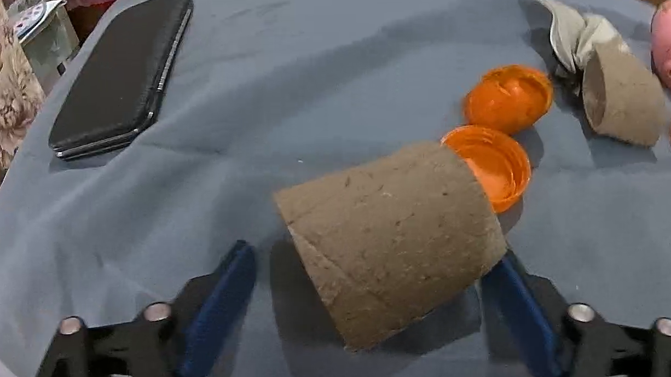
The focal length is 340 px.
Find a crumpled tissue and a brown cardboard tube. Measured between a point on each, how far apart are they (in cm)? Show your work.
Crumpled tissue: at (571, 33), depth ≈ 17.2 cm
Brown cardboard tube: at (391, 241), depth ≈ 8.3 cm
Offset in the image plane ≈ 15.5 cm
Depth offset = 17.2 - 8.3 = 8.9 cm
Total distance = sqrt(offset in the image plane^2 + depth offset^2) = sqrt(15.5^2 + 8.9^2) = 17.9 cm
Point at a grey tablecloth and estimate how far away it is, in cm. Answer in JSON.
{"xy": [314, 38], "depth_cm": 18.7}
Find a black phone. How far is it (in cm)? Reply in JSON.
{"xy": [125, 82], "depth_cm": 15.8}
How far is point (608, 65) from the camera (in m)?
0.14
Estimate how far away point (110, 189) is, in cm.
11.7
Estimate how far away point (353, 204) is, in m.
0.09
